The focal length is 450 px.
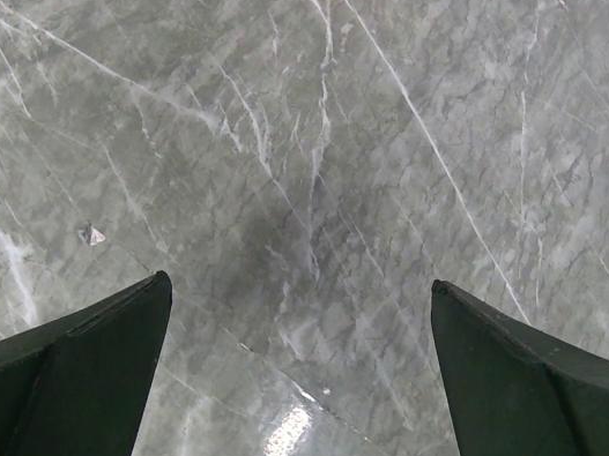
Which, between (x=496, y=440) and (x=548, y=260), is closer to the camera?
(x=496, y=440)

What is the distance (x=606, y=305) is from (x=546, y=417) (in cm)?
29.5

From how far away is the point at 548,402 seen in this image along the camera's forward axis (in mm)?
72

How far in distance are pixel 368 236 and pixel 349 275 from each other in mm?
27

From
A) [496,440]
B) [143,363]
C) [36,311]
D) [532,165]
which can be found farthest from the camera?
[532,165]

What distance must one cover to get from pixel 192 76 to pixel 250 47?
4.1cm

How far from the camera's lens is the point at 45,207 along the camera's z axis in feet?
0.82

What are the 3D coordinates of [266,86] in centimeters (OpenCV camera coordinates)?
(-2.4, -8.8, 28.2)

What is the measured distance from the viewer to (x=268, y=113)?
0.919ft

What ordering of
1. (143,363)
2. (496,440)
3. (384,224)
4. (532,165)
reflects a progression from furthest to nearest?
(532,165) → (384,224) → (143,363) → (496,440)

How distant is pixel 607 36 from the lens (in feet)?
1.11

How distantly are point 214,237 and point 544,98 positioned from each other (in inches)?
9.96

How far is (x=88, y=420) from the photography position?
98 mm

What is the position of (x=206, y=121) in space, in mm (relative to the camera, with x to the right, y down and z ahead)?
(-58, -63, 272)

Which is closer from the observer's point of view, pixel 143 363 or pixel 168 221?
pixel 143 363

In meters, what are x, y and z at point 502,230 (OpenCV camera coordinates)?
(0.134, 0.002, 0.302)

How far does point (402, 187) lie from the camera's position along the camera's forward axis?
0.957 ft

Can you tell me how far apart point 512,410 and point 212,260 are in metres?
0.20

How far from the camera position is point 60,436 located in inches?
3.47

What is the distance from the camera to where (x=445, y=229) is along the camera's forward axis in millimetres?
294

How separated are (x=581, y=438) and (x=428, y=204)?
239 millimetres

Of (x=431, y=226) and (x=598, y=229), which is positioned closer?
(x=431, y=226)

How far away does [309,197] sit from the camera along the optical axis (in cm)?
27.9
